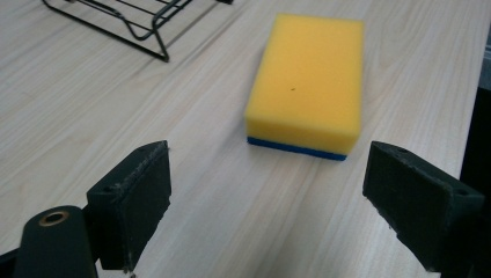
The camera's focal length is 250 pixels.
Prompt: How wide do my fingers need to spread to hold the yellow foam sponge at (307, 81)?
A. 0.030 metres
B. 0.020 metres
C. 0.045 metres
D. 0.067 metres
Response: D.

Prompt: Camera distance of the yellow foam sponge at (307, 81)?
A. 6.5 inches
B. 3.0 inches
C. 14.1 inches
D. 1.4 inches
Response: A.

